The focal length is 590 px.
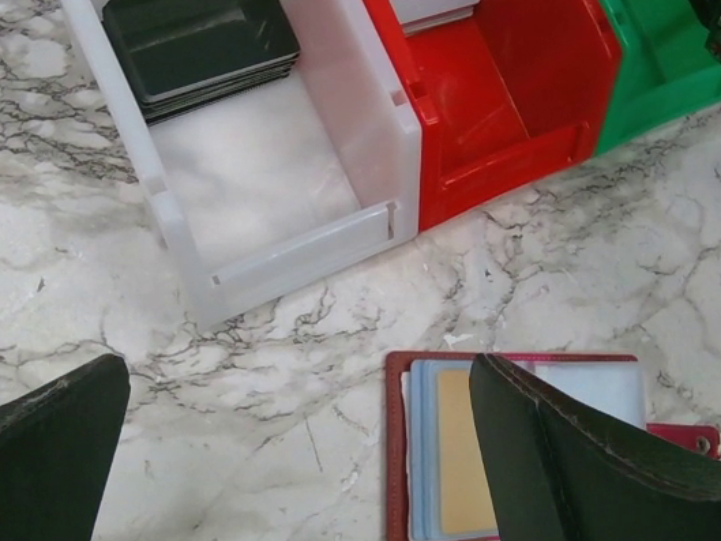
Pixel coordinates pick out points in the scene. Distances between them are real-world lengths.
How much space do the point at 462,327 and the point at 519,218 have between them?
0.256ft

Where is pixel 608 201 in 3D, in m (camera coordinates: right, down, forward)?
(0.158, -0.044, 0.386)

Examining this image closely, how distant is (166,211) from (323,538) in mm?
186

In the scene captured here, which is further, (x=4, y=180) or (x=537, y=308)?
(x=537, y=308)

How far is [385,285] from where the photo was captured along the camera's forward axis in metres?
0.331

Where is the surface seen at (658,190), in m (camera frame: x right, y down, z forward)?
(0.196, -0.053, 0.399)

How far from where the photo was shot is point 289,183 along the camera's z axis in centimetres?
32.2

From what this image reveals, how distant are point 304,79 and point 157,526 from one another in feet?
0.807

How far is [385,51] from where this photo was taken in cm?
26.7

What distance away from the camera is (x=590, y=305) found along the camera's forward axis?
36.9 cm

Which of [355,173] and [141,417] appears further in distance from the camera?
[355,173]

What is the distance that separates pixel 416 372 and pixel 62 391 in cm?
22.9

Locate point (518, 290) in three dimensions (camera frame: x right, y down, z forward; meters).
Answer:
(0.094, 0.012, 0.356)

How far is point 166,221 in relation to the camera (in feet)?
0.742

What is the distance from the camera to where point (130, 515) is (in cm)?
27.3

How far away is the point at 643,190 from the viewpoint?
0.396 metres

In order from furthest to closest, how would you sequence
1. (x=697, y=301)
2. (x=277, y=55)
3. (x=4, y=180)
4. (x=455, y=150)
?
(x=697, y=301), (x=455, y=150), (x=277, y=55), (x=4, y=180)

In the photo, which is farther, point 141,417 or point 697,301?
point 697,301

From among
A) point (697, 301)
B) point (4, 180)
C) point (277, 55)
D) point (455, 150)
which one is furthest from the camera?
point (697, 301)

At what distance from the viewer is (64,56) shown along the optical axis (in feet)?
0.984

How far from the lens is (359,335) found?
32.2cm

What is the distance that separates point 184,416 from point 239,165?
13.4 centimetres

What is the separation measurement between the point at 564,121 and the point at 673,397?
0.186 metres
